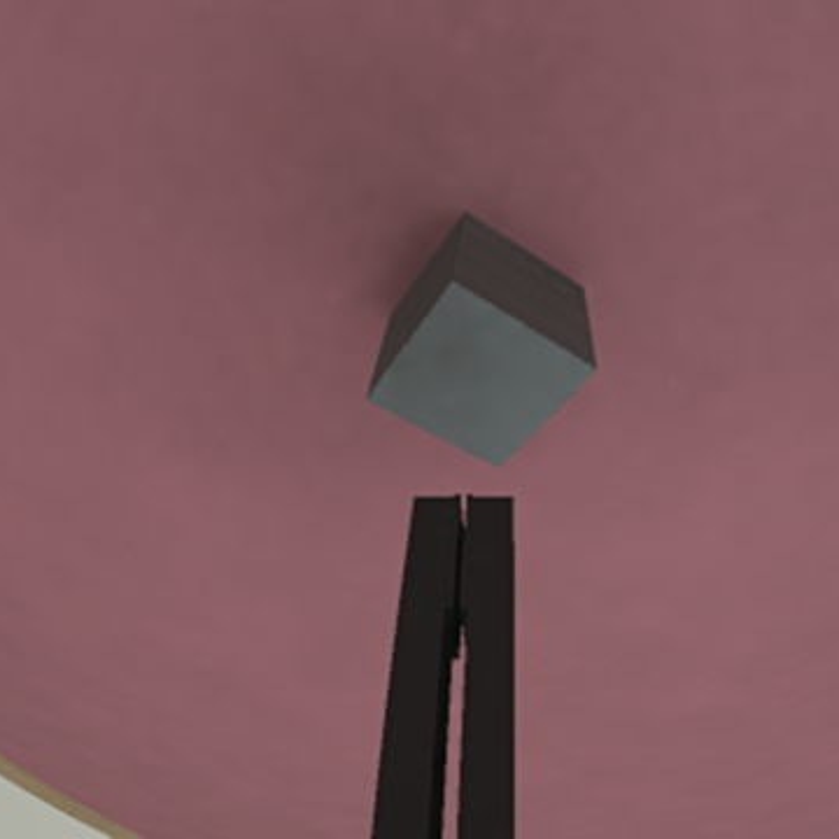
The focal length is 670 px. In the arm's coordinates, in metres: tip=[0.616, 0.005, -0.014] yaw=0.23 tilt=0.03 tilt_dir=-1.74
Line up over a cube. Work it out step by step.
Cube: at (483, 343)
Going straight down, the gripper lands at: (478, 377)
Error right in the picture: about 0.001 m
Error up in the picture: about 0.010 m
Picture right, in the arm's axes = (cos(yaw), sin(yaw)) = (cos(0.23), sin(0.23)) = (0.974, 0.228)
Picture up, in the arm's axes = (-sin(yaw), cos(yaw)) = (-0.228, 0.974)
Move = error right * picture right + error up * picture up = 0.001 * (0.974, 0.228) + 0.010 * (-0.228, 0.974) = (-0.001, 0.010) m
New position = tip + move = (0.616, 0.005) + (-0.001, 0.010) = (0.615, 0.015) m
Length of the move = sqrt((-0.001)^2 + 0.010^2) = 0.010 m
Lined up already (within 0.02 m)? 0.010 < 0.02, so yes
